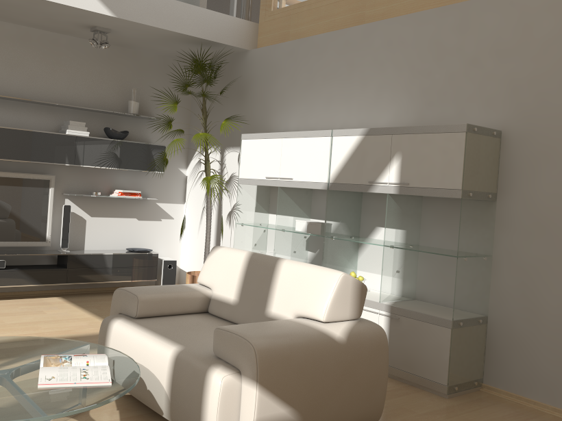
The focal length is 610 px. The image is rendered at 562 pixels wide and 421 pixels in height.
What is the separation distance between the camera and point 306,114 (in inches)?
222

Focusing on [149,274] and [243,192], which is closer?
[243,192]

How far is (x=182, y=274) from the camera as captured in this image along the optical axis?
7218mm

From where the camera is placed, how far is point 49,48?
6.09 meters

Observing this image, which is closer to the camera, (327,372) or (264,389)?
(264,389)

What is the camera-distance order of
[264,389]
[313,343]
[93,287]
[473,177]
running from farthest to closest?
[93,287] → [473,177] → [313,343] → [264,389]

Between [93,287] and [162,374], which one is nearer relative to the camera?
[162,374]

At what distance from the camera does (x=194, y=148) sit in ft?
23.3

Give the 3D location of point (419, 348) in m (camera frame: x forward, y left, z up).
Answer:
(4.11, -0.92, -0.92)

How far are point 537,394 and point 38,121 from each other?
16.6 feet

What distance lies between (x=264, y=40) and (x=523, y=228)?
3474 millimetres

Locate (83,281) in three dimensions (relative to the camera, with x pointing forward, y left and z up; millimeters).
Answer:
(6200, 2024, -725)

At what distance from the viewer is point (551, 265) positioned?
385 cm

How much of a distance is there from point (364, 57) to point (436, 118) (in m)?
0.94

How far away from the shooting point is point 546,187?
3886 mm

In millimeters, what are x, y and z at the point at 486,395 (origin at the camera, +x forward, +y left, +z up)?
(4074, -1352, -1215)

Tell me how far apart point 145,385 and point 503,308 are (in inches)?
93.6

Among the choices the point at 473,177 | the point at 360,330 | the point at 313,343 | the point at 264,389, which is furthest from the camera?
the point at 473,177

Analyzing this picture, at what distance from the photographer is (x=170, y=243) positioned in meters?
7.16

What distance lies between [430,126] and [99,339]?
2528 millimetres

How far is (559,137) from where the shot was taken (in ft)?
12.6

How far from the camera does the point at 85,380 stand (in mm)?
2584

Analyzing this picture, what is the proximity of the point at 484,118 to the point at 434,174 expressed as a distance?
58 centimetres
